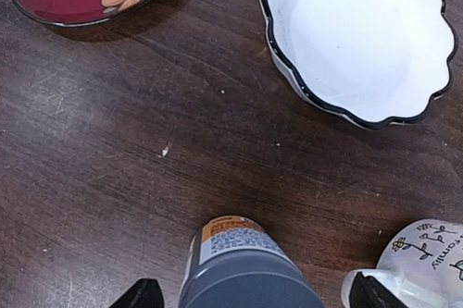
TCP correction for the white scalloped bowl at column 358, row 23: 0.075 meters to the right, 0.072 meters up
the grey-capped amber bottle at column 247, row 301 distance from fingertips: 0.007 meters
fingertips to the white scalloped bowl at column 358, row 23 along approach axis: 0.159 meters
